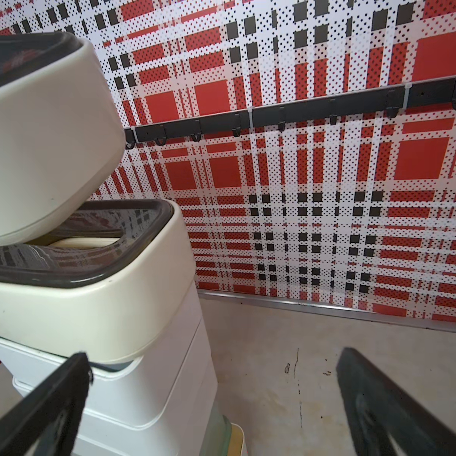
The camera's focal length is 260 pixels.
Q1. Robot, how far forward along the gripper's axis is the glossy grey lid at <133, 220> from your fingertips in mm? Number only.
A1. 123

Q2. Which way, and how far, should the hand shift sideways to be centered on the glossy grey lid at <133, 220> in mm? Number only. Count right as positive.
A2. -62

